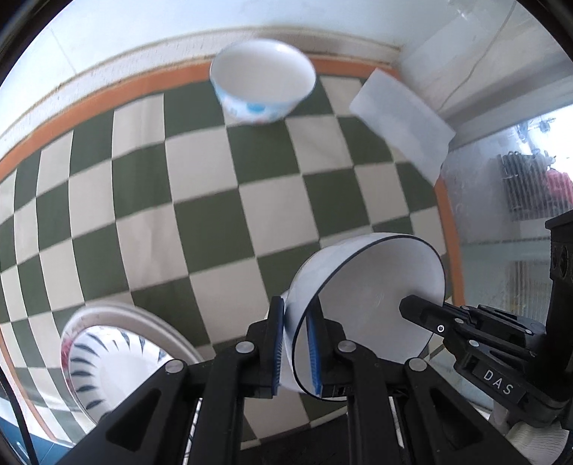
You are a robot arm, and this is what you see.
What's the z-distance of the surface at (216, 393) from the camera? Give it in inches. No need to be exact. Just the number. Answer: 2
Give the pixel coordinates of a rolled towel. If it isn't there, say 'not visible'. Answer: not visible
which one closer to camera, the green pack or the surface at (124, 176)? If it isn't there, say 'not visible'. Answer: not visible
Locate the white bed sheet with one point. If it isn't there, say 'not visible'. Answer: not visible
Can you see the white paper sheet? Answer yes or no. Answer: Yes.
